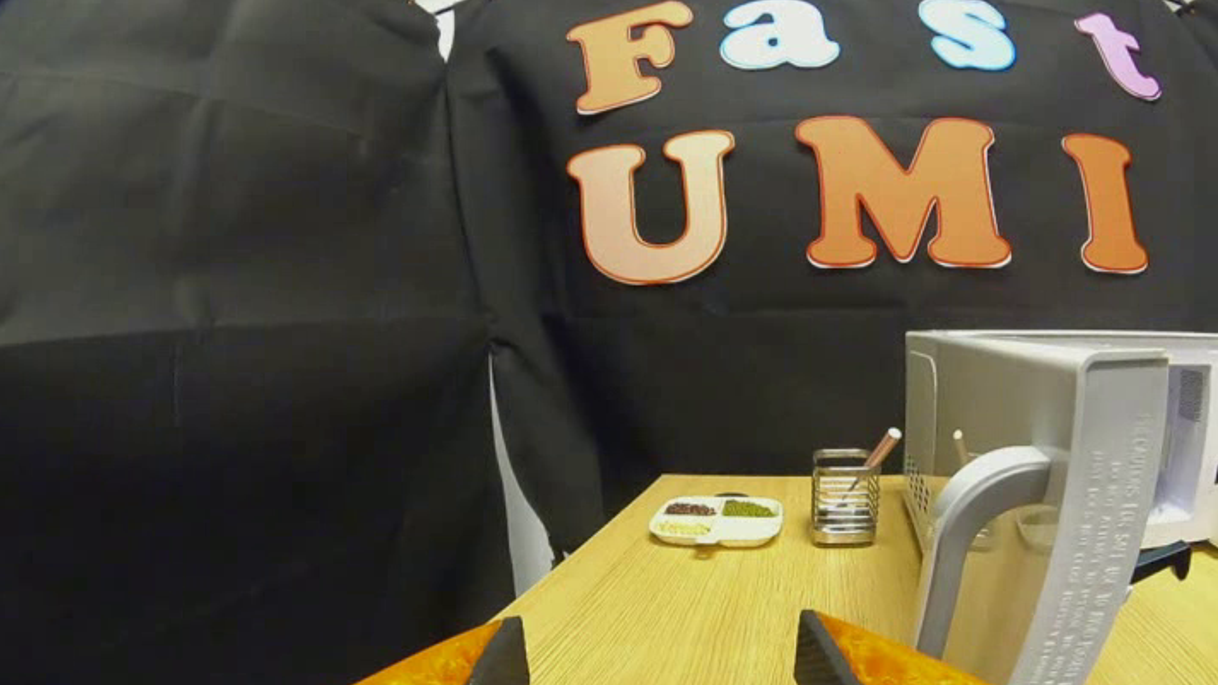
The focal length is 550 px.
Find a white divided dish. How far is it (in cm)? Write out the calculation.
Position in the image: (682, 528)
Endpoints: (649, 521), (783, 521)
Apparent size = 783 - 649 = 134 px
Physical size: about 17.1 cm
Depth = focal length * physical size / apparent size = 550 * 17.1 / 134 = 70.2 cm
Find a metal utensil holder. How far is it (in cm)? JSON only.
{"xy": [848, 485], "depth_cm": 59.9}
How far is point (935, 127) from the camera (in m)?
0.767
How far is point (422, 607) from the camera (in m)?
0.877
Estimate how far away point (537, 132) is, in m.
1.026
